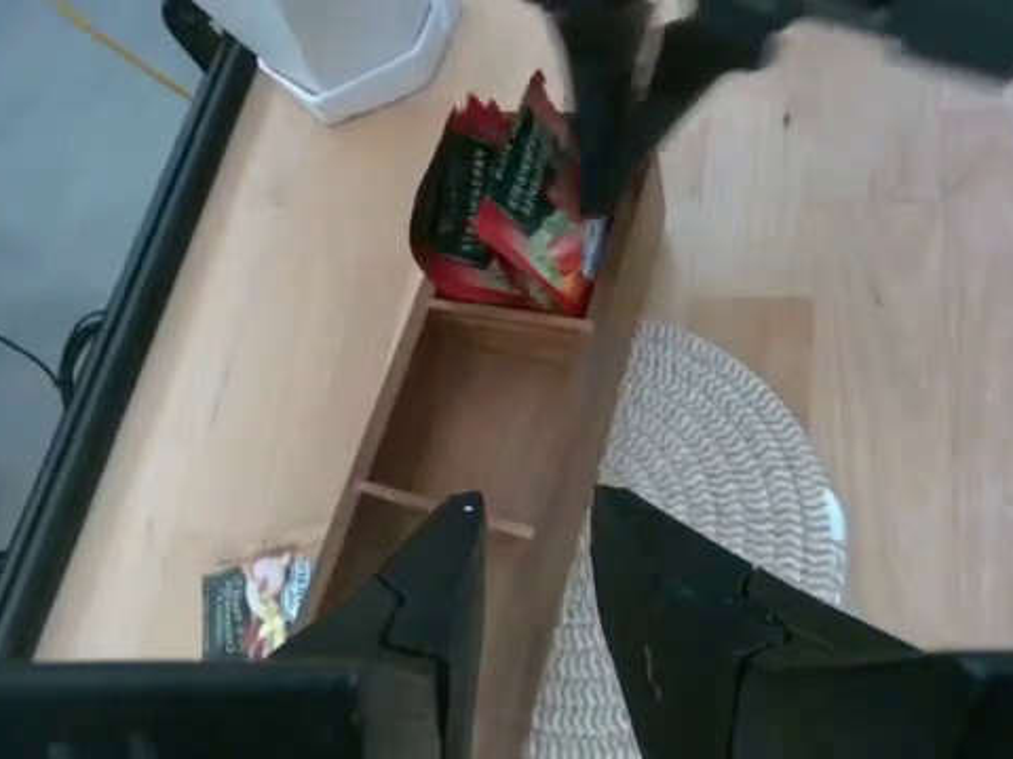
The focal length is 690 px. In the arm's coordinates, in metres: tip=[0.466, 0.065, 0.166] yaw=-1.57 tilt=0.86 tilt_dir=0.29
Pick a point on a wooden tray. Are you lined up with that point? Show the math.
Wooden tray: at (492, 412)
Going straight down, the gripper lands at: (640, 632)
Offset right in the picture ≈ -0.052 m
Offset up in the picture ≈ 0.091 m
Picture right, in the arm's axes = (cos(yaw), sin(yaw)) = (cos(-1.57), sin(-1.57)) = (0.001, -1.000)
Picture up, in the arm's axes = (-sin(yaw), cos(yaw)) = (1.000, 0.001)
Move = offset right · picture right + offset up · picture up = -0.052 · (0.001, -1.000) + 0.091 · (1.000, 0.001) = (0.091, 0.052) m
Target = tip + move = (0.466, 0.065) + (0.091, 0.052) = (0.557, 0.117) m
Distance to move = √(0.091² + 0.052²) = 0.105 m
Lined up (within 0.02 m)? 0.105 ≥ 0.02, so no
